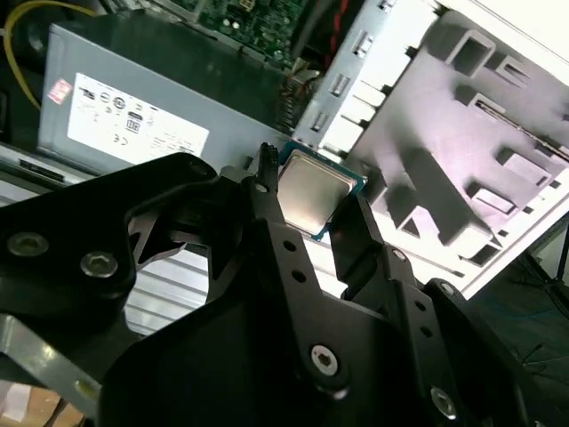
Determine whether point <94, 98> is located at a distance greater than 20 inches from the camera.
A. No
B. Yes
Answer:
A
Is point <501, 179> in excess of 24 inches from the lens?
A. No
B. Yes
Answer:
A
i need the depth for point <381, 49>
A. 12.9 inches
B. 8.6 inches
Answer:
A
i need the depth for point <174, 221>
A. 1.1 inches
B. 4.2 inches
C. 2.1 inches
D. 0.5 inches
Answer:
B
